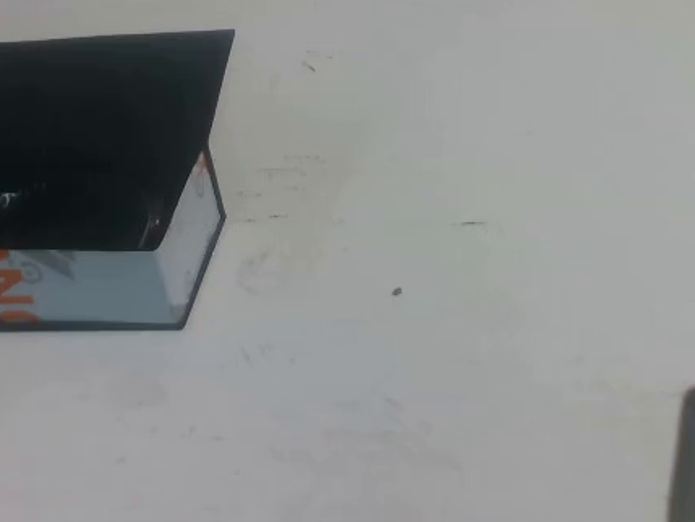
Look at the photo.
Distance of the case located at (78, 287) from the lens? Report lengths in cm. 36.9 cm
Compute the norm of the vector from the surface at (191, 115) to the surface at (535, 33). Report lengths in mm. 208 mm
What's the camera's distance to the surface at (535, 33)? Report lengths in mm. 517 mm
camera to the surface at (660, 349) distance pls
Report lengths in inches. 13.1 in
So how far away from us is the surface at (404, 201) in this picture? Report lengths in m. 0.418 m
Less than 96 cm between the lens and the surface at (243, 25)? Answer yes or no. yes
